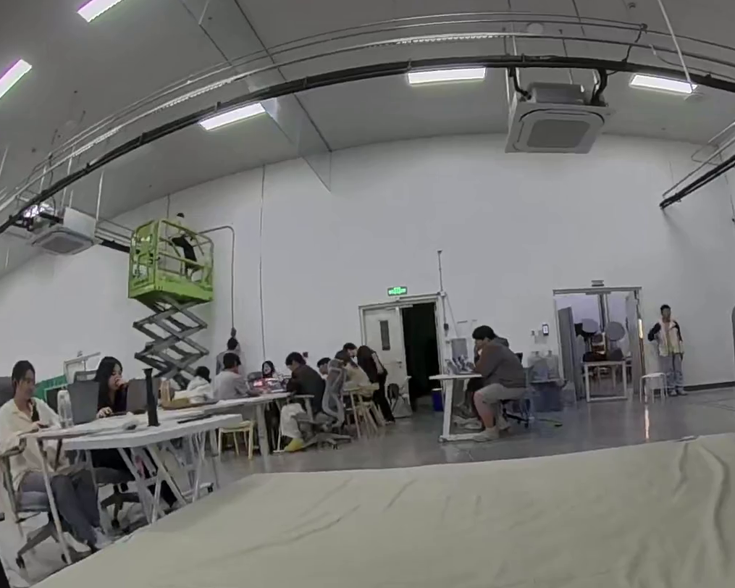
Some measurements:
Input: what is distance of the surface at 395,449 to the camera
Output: 4.236 meters
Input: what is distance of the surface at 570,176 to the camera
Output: 6.988 meters
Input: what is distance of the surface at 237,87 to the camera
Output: 5.746 meters
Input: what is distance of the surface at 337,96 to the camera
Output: 6.507 meters
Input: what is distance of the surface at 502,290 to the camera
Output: 6.927 meters
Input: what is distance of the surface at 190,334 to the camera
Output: 8.015 meters
